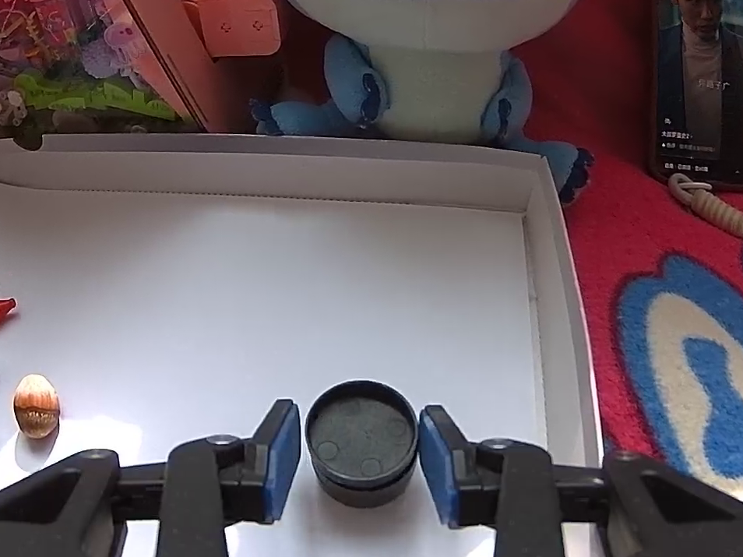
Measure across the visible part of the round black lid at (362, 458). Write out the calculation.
Actual size ≈ 4.0 cm
Opposite edges: (362, 380), (362, 508)
Size in the image = 508 - 380 = 128 px
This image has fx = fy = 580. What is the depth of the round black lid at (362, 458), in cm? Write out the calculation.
Depth = focal length · actual size / size in the image = 580 · 4.0 / 128 = 18.1 cm
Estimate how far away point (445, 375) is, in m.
0.21
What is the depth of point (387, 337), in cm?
21.9
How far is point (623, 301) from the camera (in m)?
0.23
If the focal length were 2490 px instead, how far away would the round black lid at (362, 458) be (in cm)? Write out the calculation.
Depth = focal length · actual size / size in the image = 2490 · 4.0 / 128 = 77.8 cm
